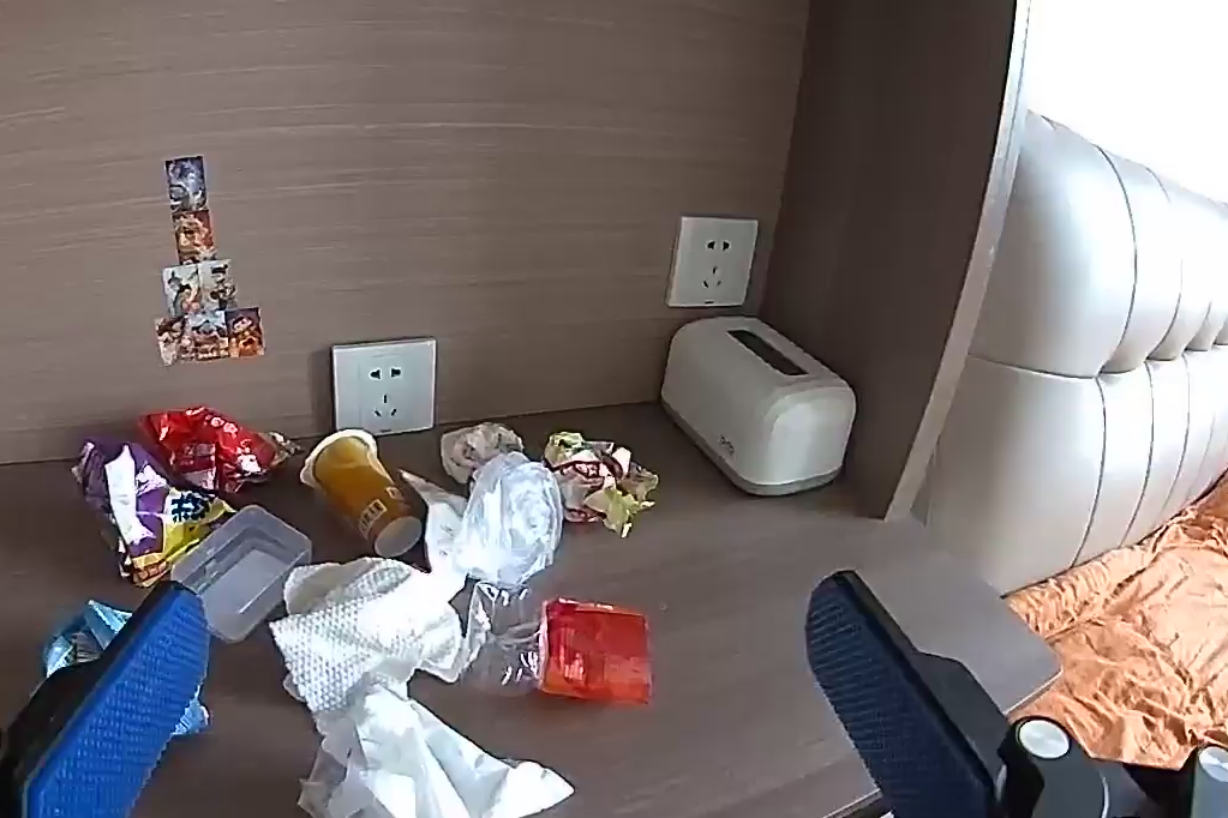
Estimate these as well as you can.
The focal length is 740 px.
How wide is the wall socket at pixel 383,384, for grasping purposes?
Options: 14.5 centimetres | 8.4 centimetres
8.4 centimetres
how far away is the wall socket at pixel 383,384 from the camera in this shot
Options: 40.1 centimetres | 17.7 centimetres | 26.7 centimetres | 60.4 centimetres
60.4 centimetres
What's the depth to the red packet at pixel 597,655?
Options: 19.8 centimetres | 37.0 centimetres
37.0 centimetres
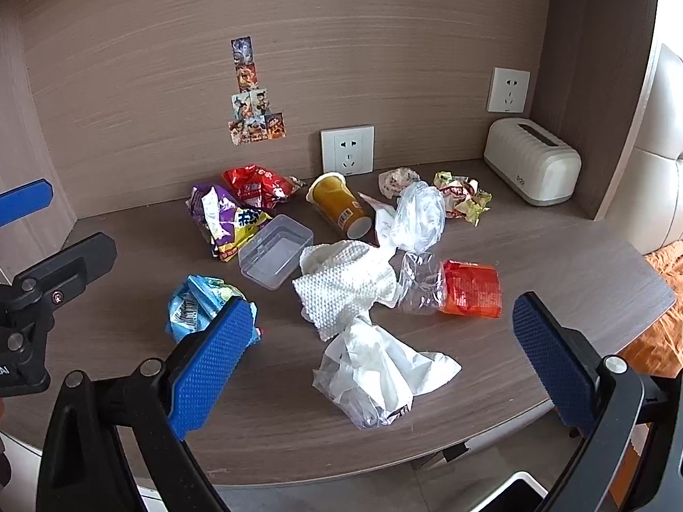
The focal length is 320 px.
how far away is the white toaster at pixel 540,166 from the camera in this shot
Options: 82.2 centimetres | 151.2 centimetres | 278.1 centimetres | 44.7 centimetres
44.7 centimetres
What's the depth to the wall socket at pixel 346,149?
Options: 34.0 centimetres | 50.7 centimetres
50.7 centimetres
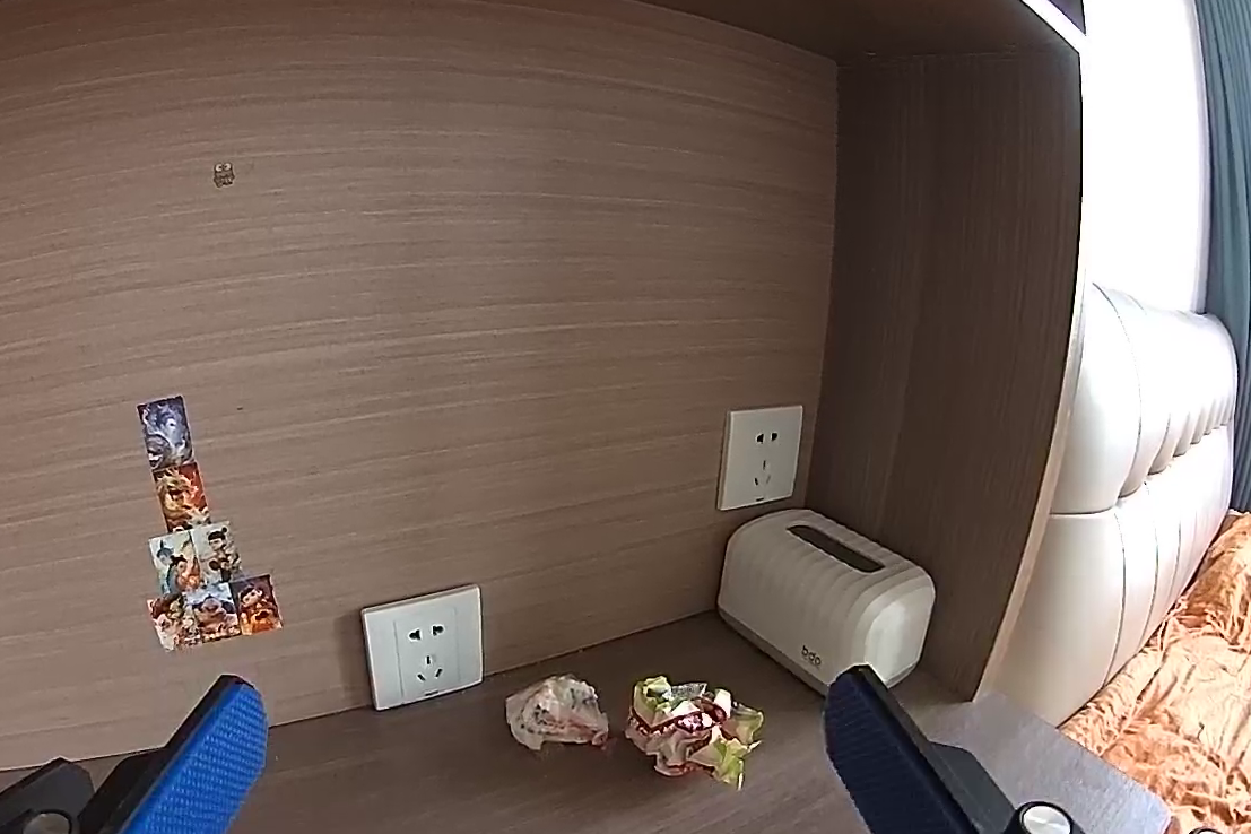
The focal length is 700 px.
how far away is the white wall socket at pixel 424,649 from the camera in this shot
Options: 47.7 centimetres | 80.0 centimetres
47.7 centimetres
